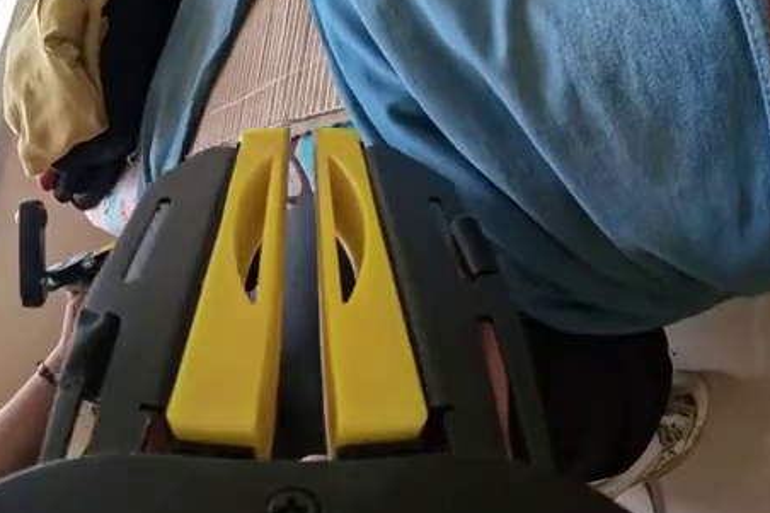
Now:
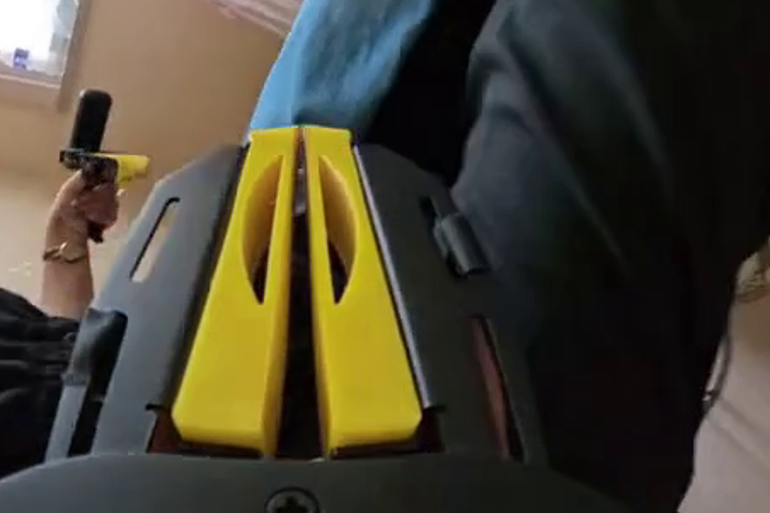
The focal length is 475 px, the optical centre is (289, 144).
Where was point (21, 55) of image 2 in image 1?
out of view
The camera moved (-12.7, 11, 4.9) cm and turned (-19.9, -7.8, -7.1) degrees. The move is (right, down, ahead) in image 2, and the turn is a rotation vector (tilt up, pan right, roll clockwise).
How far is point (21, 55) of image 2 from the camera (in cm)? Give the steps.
In image 1: out of view, so can't triangulate
Estimated depth ≈ 143.9 cm
